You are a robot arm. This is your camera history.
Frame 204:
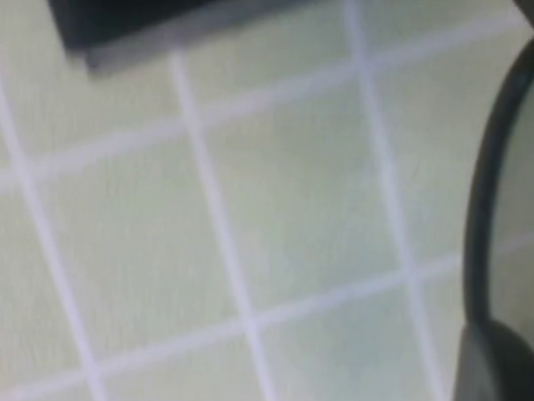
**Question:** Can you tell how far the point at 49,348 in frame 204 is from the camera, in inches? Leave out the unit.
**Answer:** 8.2

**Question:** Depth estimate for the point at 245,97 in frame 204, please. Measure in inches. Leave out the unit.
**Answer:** 7.9

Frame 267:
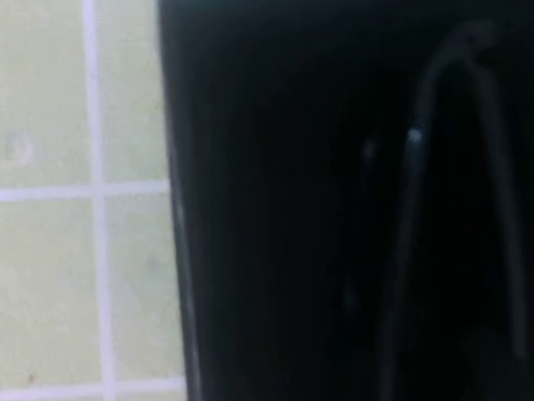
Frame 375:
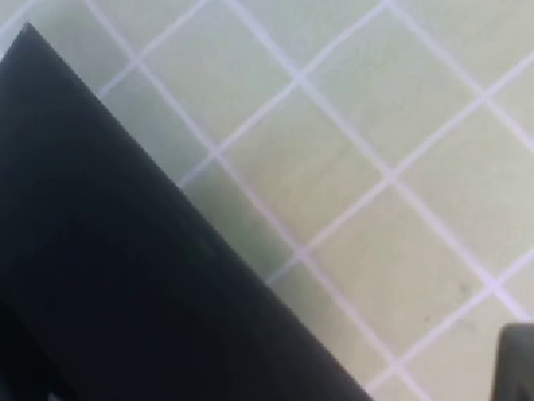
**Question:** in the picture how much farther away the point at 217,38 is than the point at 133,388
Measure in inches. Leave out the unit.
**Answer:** 3.6

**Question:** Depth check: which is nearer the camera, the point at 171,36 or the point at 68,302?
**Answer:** point at 68,302

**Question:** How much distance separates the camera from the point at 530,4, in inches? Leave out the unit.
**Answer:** 12.2

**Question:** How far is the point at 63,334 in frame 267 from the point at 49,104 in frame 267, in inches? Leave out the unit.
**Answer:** 2.1

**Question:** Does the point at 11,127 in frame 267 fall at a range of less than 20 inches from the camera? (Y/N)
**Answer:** Y

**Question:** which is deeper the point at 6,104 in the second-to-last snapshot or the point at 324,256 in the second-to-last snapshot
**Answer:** point at 6,104 in the second-to-last snapshot

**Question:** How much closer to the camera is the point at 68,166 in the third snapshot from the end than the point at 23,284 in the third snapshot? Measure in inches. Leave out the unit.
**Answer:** 2.2

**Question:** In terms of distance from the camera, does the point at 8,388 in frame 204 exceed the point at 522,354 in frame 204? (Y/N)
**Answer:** Y

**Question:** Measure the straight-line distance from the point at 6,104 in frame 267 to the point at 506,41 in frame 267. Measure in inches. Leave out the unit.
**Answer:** 4.3

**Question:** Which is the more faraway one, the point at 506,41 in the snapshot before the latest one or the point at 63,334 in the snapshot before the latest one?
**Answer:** point at 63,334 in the snapshot before the latest one

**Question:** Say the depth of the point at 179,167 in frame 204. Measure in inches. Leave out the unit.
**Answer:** 8.0

